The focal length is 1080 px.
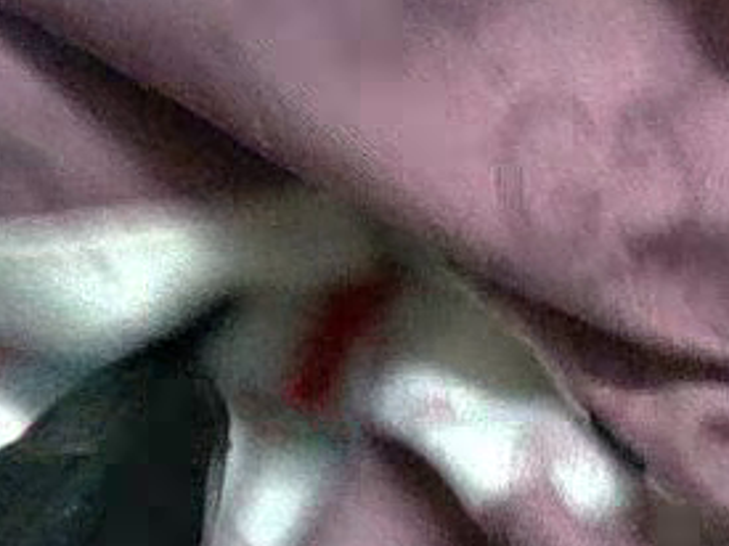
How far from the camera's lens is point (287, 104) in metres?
0.08

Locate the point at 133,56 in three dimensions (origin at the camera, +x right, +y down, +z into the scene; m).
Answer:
(-0.015, -0.014, 0.075)

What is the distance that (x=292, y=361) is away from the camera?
9.6 cm

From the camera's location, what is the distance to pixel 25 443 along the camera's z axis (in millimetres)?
75

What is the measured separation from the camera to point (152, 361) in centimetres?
8.6

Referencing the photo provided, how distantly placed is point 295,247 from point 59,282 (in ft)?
0.06

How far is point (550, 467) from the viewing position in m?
0.09

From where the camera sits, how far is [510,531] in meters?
0.09

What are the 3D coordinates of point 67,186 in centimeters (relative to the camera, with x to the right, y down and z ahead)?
(-2.1, -0.6, 8.0)

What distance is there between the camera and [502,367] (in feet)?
0.31

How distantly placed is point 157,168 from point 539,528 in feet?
0.14

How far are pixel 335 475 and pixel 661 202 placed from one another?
3.7 centimetres

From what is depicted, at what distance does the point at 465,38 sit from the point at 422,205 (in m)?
0.01

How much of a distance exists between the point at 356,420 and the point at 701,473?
3.1 cm

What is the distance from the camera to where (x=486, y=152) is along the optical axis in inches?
3.29

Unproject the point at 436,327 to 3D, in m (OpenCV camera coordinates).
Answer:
(0.006, 0.005, 0.096)

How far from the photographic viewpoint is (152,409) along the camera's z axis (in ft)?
0.26
